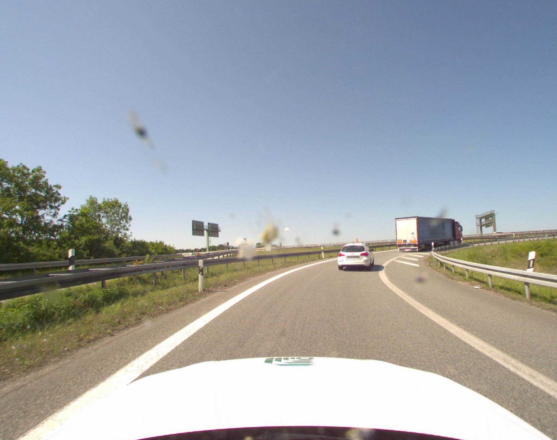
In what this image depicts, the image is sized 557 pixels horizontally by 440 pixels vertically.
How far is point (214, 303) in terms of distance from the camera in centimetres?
776

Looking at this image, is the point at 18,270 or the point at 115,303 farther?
the point at 18,270

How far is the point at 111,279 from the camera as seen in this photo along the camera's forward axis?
8394 mm

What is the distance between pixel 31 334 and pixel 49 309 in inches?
42.5

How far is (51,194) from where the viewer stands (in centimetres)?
2709

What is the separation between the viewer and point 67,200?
29.5 m

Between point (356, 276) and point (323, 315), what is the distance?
7.98 metres

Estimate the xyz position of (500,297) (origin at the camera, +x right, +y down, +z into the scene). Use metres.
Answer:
(6.34, 2.19, 8.30)

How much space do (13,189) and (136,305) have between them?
26155 mm

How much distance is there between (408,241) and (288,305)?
30.1m

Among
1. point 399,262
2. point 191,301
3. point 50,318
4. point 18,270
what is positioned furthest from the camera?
point 399,262

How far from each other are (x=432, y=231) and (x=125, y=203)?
120 feet

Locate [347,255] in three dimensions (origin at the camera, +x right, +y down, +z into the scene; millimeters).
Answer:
(3634, 1848, 15515)

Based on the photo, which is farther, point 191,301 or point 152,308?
point 191,301

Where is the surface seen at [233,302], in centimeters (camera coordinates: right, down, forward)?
(-118, 218, 793)

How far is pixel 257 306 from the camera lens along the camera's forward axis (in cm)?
743

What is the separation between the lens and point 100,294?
307 inches

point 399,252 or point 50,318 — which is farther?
point 399,252

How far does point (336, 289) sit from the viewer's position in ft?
33.1

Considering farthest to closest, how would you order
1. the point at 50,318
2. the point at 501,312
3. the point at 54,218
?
the point at 54,218 → the point at 501,312 → the point at 50,318

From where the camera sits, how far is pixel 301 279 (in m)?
12.8

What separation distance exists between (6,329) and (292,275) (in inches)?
418

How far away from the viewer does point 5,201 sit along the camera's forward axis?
21.5m
